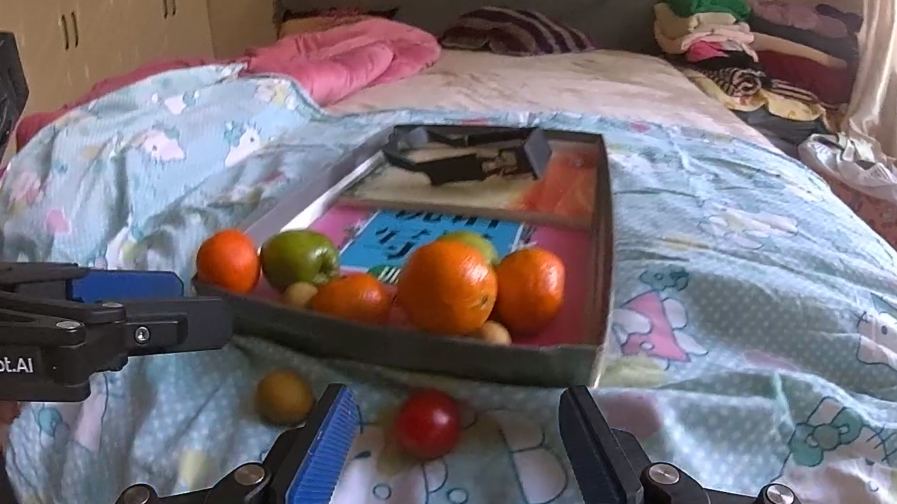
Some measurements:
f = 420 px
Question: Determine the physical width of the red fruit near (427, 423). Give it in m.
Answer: I'd say 0.028 meters.

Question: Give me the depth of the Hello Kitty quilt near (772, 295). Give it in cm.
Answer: It's roughly 19.8 centimeters from the lens.

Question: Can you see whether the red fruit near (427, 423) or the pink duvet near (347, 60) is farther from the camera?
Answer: The pink duvet is further away.

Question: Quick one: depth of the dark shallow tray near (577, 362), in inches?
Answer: Maybe 6.0 inches.

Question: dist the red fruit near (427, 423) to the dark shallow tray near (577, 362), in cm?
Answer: About 6.3 centimeters apart.

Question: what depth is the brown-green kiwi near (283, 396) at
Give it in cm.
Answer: Maybe 16.7 centimeters.

